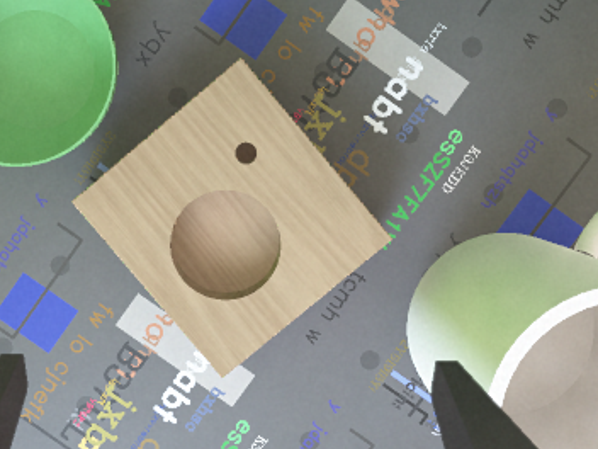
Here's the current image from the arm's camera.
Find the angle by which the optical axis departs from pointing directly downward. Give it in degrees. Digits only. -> 9
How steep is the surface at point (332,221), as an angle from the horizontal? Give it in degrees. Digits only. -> 0
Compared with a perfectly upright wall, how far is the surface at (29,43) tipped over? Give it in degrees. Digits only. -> 90
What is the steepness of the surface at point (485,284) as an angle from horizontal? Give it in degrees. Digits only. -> 89
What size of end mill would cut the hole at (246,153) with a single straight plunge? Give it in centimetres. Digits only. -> 1
